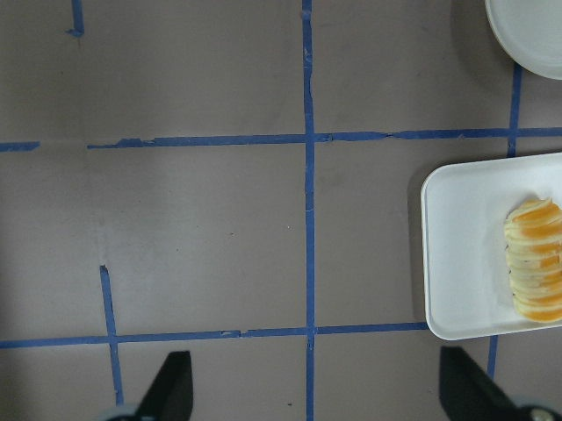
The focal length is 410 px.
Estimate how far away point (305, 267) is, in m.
0.494
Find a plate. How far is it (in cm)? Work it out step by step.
Location: (469, 197)
Edges: (490, 160), (497, 334)
Span in pixels = sqrt((497 - 490)^2 + (334 - 160)^2) = 174 px
True span: about 22.2 cm
Depth = focal length * true span / span in pixels = 410 * 22.2 / 174 = 52.3 cm
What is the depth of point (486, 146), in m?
0.476
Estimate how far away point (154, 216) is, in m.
0.473
